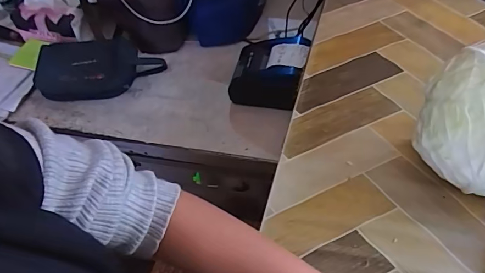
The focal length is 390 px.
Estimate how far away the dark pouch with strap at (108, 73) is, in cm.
76.1
